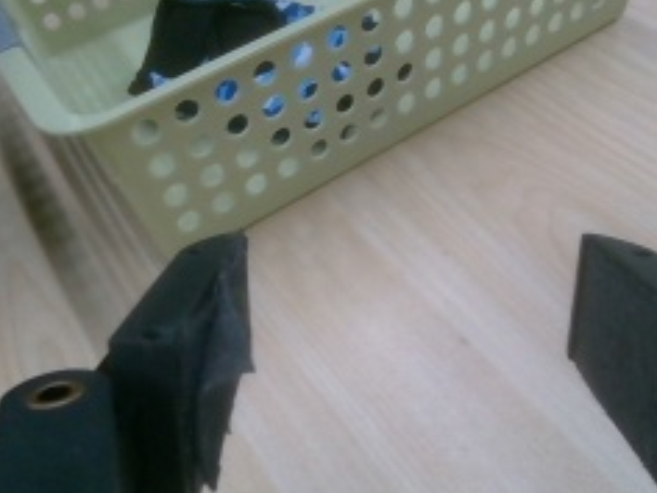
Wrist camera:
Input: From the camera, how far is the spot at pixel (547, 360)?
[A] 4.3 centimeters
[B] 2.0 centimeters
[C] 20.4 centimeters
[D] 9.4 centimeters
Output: [C] 20.4 centimeters
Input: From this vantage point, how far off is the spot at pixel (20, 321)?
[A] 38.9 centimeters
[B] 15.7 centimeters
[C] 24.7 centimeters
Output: [C] 24.7 centimeters
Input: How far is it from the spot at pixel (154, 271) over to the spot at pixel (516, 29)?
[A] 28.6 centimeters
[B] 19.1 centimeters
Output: [B] 19.1 centimeters
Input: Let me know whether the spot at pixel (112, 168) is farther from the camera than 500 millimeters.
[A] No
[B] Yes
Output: [A] No
